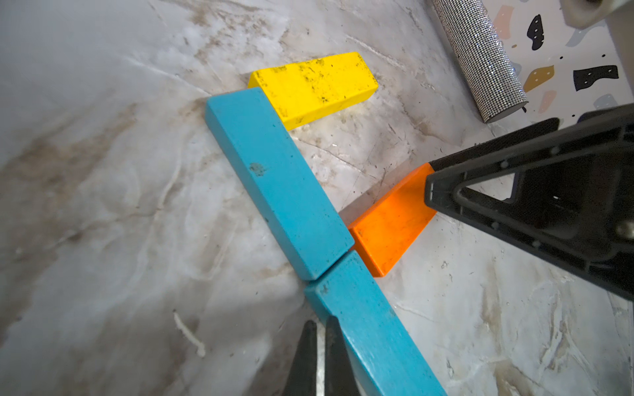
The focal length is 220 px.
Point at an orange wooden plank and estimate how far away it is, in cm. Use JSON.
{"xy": [390, 224], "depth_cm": 12.2}
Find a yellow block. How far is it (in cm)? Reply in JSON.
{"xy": [309, 89], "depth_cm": 12.1}
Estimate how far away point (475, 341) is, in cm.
14.8
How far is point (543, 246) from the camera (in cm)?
9.5
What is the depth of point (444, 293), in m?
0.148
